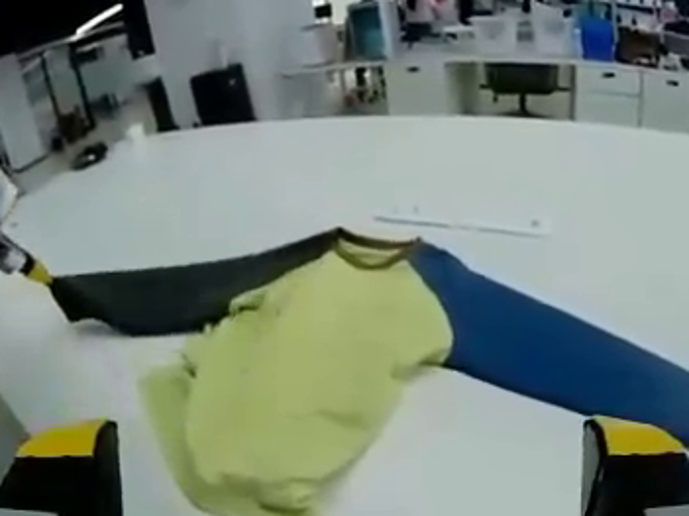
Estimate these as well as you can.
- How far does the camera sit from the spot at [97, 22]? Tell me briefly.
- 15.1 ft from the camera.
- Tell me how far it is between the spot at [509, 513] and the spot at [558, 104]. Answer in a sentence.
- That's roughly 11.7 ft.
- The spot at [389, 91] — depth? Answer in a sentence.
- I'd say 8.0 ft.
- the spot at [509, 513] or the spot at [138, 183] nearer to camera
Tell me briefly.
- The spot at [509, 513], by the look of it.
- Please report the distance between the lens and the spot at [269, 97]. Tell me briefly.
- Approximately 9.8 ft.
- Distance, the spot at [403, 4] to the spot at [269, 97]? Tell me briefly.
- Around 7.9 ft, point to point.
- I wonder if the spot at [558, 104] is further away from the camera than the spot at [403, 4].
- no
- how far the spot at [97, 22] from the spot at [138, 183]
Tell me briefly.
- About 18.5 ft.
